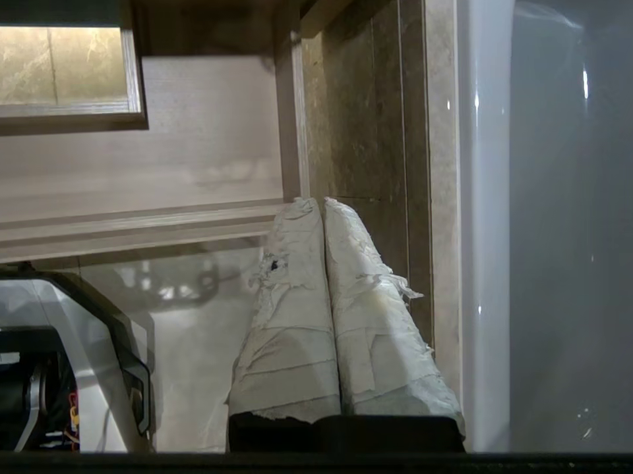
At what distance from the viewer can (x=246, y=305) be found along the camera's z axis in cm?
113.4

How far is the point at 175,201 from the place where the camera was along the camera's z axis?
794 millimetres

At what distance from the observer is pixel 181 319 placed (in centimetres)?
107.8

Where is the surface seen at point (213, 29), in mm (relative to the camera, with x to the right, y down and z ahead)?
(-192, -386, 780)

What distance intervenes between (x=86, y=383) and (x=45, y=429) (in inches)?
6.63

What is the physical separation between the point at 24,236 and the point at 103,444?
0.459 m

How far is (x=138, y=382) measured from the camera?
865 mm

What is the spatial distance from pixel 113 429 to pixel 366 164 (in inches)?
28.13

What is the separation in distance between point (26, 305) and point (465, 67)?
824 millimetres

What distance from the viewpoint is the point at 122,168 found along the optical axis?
0.756m

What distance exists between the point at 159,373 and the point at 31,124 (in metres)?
0.675

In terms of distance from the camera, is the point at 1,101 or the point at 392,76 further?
the point at 1,101

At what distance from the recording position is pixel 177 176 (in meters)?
0.791

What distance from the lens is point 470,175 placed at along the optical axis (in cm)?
60.1

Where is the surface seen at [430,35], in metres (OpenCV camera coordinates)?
(0.152, -0.268, 0.579)

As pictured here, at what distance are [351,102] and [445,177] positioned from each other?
0.930 feet

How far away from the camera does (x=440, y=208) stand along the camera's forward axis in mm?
610

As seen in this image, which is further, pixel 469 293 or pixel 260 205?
pixel 260 205

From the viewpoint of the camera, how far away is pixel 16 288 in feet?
2.391

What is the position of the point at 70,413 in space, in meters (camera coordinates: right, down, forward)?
(-0.501, 0.362, 0.828)
